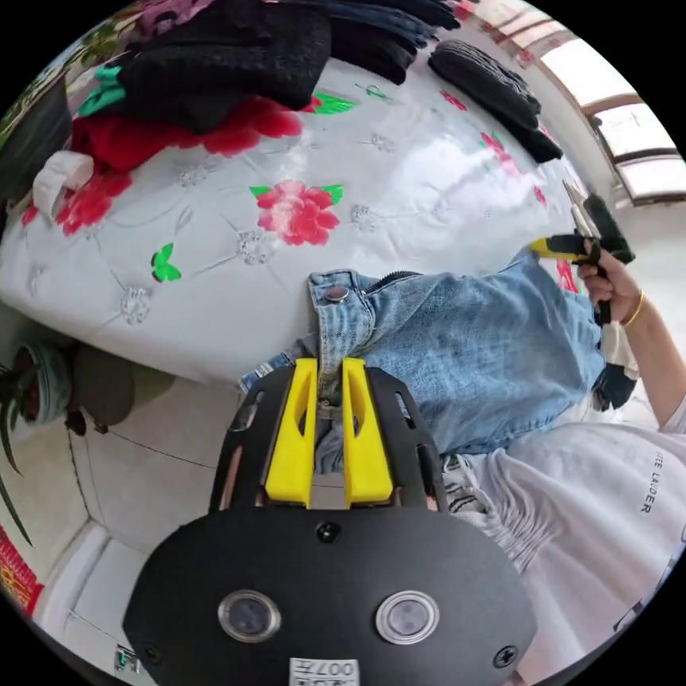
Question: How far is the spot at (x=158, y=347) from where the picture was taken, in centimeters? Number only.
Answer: 14.6

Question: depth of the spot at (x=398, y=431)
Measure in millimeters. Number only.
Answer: 78

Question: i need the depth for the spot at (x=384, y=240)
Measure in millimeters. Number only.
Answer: 213

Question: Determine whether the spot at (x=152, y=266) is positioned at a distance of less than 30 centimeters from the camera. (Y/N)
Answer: Y

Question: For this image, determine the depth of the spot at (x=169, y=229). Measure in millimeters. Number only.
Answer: 143

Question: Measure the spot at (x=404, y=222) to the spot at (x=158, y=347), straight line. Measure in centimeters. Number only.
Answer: 27.2

